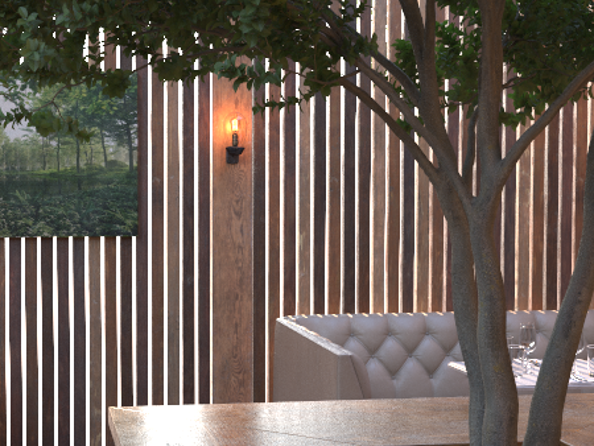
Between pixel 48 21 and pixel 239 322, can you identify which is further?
pixel 239 322

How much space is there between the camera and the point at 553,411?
2.79m

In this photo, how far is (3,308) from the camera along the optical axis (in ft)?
22.7

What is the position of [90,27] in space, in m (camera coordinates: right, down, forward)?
(-0.44, -0.41, 2.44)

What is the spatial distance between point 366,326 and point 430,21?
452 cm

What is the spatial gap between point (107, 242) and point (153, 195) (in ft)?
1.31

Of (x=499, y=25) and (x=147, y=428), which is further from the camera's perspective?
(x=147, y=428)

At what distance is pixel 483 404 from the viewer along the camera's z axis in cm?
283

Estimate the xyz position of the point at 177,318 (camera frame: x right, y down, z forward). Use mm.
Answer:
(-737, 590, 7157)

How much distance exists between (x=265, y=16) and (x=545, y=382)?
111 centimetres

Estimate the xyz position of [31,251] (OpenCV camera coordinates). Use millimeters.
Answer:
(-1604, 171, 6948)

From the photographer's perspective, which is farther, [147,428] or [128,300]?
[128,300]

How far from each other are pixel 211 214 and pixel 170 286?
1.69ft

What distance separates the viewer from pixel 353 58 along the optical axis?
8.52ft

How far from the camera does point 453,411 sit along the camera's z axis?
3490 mm

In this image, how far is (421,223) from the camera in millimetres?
7482

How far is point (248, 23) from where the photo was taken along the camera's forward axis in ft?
7.85

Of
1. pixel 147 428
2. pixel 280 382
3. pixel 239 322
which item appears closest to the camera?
pixel 147 428

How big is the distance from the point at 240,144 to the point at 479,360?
445 cm

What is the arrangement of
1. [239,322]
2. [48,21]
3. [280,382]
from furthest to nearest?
[239,322] → [280,382] → [48,21]

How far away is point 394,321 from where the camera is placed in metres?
7.27

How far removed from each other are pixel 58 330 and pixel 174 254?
846mm

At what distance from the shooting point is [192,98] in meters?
7.13
